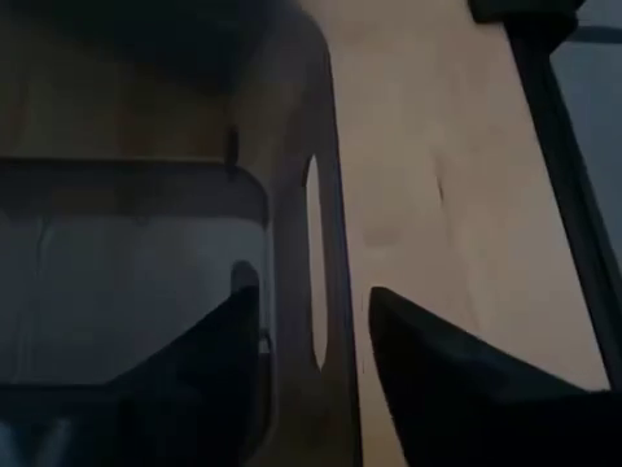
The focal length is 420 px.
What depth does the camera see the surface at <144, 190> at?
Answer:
About 172 millimetres.
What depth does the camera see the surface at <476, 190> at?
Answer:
About 200 millimetres.
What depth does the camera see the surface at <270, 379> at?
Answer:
About 151 millimetres.
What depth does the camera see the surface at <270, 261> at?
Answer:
About 169 millimetres.
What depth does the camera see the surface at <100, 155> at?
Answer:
About 174 millimetres.
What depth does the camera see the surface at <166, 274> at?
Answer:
About 162 millimetres.
